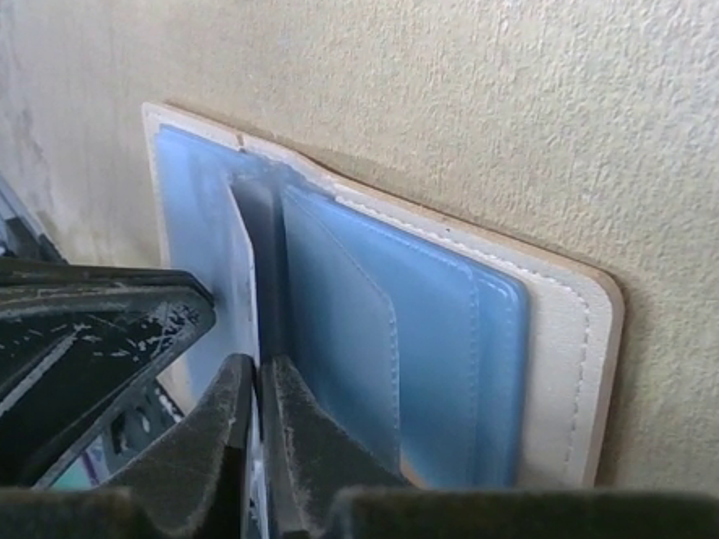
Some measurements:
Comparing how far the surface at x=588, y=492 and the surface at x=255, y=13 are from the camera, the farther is the surface at x=255, y=13.
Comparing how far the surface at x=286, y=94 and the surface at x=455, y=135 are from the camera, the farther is the surface at x=286, y=94.
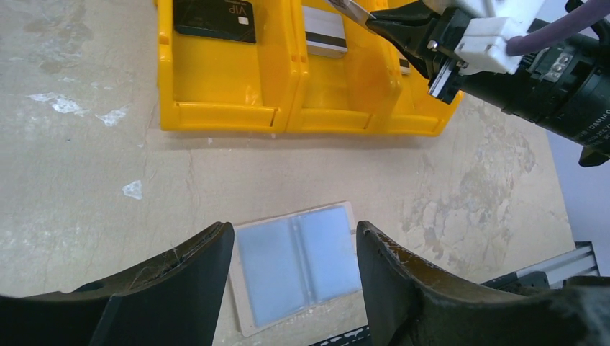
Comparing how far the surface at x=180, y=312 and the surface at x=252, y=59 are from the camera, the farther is the surface at x=252, y=59.
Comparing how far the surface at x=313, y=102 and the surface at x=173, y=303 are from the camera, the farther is the surface at x=313, y=102.
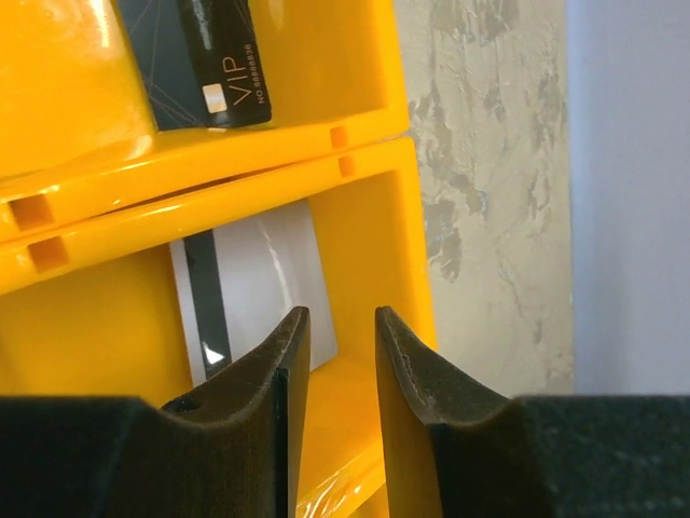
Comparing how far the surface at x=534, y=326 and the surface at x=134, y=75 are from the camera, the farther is the surface at x=534, y=326.
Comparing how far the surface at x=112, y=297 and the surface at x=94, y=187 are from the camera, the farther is the surface at x=112, y=297.
